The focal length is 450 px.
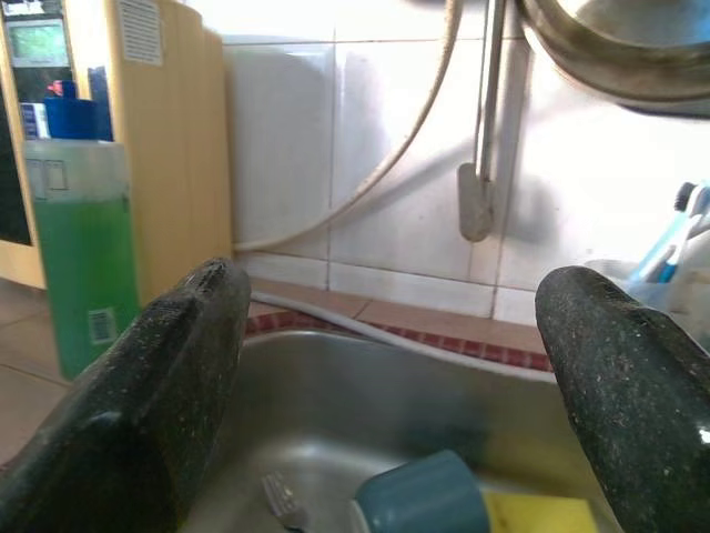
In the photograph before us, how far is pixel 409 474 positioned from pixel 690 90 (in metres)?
0.36

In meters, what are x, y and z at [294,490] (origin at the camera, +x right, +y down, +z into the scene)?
(-0.056, 0.218, 0.424)

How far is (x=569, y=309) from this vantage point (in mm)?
87

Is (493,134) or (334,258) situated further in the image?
(334,258)

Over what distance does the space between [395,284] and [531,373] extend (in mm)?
170

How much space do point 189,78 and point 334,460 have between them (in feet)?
1.27

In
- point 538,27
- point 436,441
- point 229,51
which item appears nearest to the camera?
point 538,27

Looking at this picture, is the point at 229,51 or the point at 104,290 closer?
the point at 104,290

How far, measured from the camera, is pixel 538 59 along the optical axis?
15.18 inches

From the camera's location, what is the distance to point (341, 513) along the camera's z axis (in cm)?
40.5

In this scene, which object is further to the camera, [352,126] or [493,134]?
[352,126]

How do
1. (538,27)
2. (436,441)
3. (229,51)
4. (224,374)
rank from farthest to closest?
(229,51) → (436,441) → (538,27) → (224,374)

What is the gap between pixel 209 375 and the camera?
0.07 metres

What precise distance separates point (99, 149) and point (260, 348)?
8.59 inches

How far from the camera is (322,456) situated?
44.5 cm

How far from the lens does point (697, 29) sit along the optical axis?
0.29 m

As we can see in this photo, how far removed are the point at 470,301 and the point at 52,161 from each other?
0.37 m

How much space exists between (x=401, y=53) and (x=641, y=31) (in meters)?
0.20

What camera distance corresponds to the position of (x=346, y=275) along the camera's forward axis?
0.50 m

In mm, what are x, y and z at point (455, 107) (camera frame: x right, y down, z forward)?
(95, -143, 418)

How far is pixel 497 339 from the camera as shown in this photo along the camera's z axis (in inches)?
16.41

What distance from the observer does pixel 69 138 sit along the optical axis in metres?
0.29

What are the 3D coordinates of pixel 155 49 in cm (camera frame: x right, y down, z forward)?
(-16.0, -17.1, 36.3)
